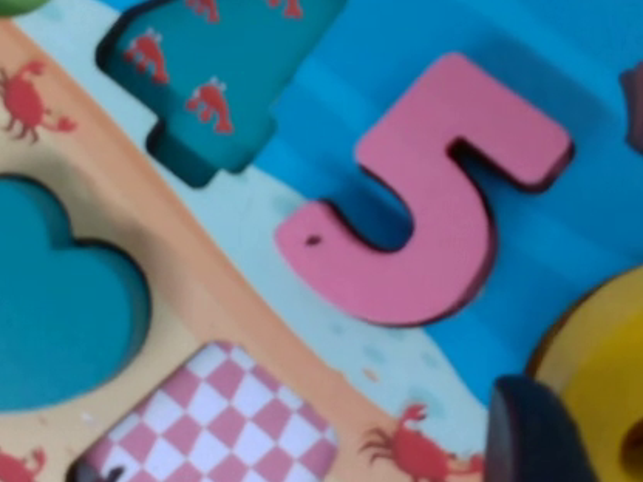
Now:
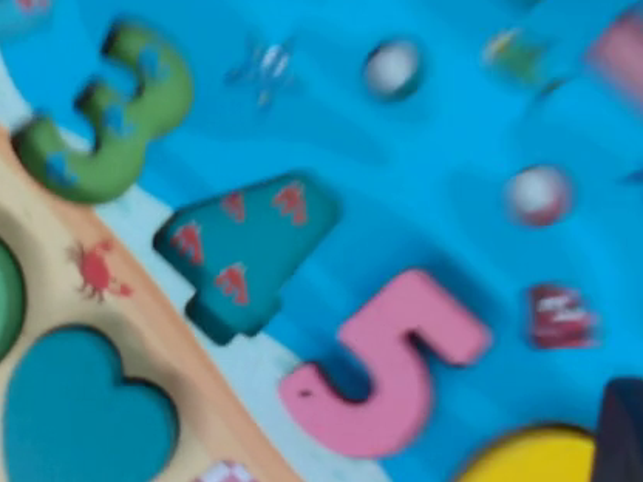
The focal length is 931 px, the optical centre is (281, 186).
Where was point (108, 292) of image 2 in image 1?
[43, 129]
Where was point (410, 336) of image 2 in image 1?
[454, 150]
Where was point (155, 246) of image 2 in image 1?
[100, 64]
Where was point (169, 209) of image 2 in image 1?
[114, 12]
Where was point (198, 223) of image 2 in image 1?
[157, 29]
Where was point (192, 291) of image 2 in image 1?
[154, 119]
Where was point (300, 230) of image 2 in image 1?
[295, 28]
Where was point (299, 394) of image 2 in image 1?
[305, 244]
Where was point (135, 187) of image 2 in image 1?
out of view
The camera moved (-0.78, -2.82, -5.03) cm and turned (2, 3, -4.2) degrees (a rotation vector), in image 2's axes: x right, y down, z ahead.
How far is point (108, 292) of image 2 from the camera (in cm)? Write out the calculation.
Same point in image 1: (43, 129)
Lens distortion: small
With the camera's turn undone = (43, 129) rotated by (-2, -3, 4.2) degrees = (-5, 142)
Parallax in y = 142 − 292 = -150 px
Pixels from centre = 142 − 186 = -44 px
Depth = (focal length × move down − pixels from centre × move ahead) / parallax = (931 × (-2.82) − (-44) × (-5.03)) / (-150) = (-2625.42 − 221.32) / (-150) = -2846.74 / (-150) = 19.0 cm
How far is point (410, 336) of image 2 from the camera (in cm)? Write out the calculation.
Same point in image 1: (454, 150)
Lens distortion: small
With the camera's turn undone = (454, 150) rotated by (-2, -3, 4.2) degrees = (405, 194)
Parallax in y = 194 − 336 = -142 px
Pixels from centre = 194 − 186 = 8 px
Depth = (focal length × move down − pixels from centre × move ahead) / parallax = (931 × (-2.82) − 8 × (-5.03)) / (-142) = (-2625.42 − (-40.24)) / (-142) = -2585.18 / (-142) = 18.2 cm
